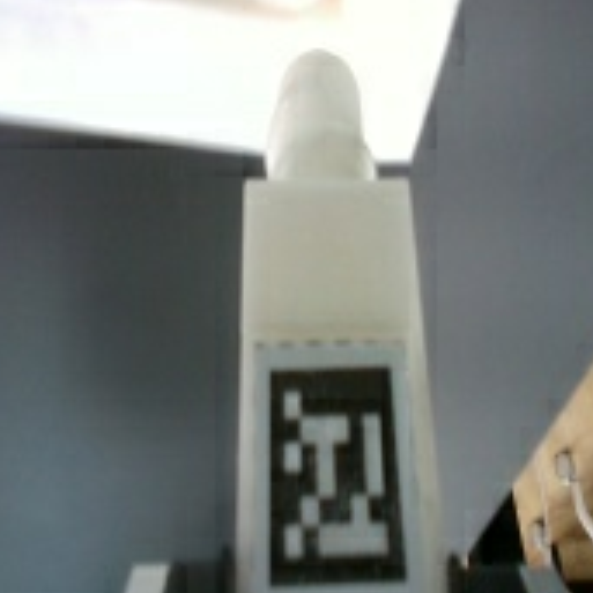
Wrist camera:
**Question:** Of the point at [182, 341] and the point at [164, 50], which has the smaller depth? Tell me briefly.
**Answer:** The closer one is the point at [164, 50].

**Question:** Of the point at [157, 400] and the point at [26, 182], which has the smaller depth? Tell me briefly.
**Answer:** The closer one is the point at [26, 182].

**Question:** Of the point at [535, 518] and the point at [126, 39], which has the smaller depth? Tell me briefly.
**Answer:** The closer one is the point at [126, 39].

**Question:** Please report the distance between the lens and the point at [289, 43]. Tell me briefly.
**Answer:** I'd estimate 142 mm.

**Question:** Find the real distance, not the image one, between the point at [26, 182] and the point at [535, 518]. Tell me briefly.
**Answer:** 2385 mm or so.

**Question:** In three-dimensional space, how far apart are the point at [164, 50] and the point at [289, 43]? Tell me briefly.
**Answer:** Approximately 32 mm.

